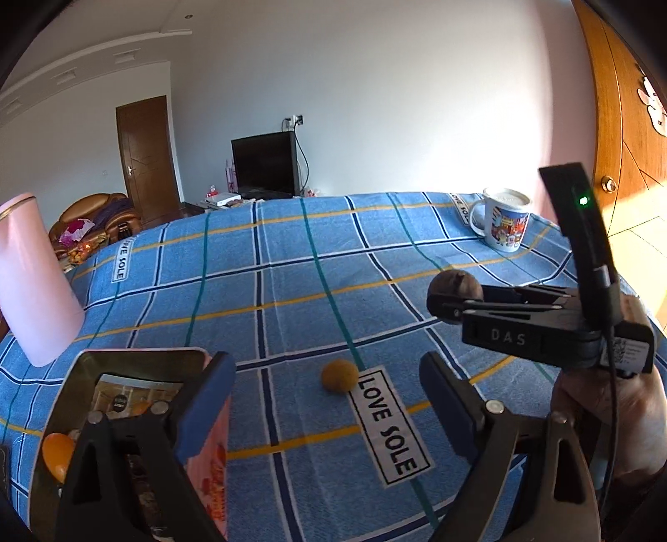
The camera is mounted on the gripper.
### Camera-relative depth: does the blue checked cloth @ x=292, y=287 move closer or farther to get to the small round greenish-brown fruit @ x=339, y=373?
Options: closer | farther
closer

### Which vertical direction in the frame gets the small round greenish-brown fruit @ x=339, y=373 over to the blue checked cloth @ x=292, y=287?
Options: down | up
up

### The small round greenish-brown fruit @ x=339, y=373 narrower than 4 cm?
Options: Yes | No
Yes

